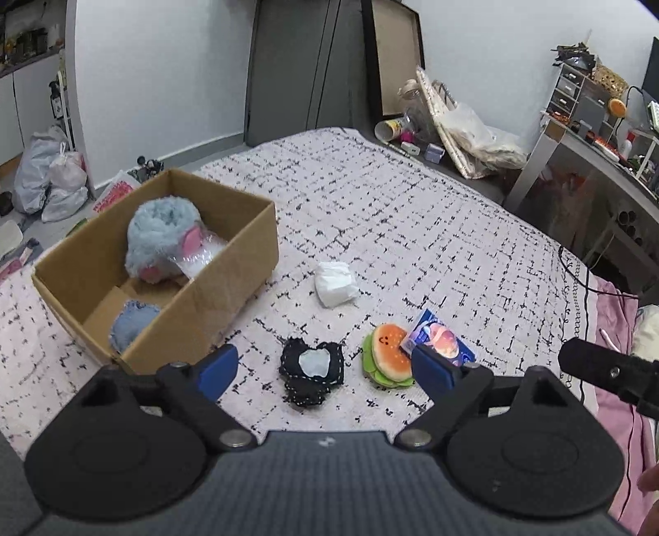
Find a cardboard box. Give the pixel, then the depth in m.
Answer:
(231, 288), 0.251 m

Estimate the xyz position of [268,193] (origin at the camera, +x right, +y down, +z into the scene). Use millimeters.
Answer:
(-87, -123, 450)

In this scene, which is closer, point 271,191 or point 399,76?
point 271,191

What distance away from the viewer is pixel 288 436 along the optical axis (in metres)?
0.060

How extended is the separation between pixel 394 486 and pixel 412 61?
3.748 feet

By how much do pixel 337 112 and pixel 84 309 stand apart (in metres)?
1.268

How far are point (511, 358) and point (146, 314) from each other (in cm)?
38.3

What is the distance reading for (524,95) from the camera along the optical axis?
2.367 feet

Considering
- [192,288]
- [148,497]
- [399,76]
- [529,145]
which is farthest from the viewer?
[399,76]

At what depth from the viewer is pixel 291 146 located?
586 mm

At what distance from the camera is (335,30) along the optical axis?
0.988 meters

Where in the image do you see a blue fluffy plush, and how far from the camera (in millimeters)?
(161, 235), 264 millimeters

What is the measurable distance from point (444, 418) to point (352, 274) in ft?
0.852

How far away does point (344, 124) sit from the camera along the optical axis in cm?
123.2

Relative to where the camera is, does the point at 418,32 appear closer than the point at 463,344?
No

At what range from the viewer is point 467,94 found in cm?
85.5

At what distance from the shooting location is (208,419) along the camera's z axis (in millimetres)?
64

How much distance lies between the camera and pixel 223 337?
28.0cm

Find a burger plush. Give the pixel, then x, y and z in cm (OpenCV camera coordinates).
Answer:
(387,354), at (5.3, 6.8, 25.3)

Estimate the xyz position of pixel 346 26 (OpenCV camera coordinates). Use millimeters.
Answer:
(83, -1023, 952)
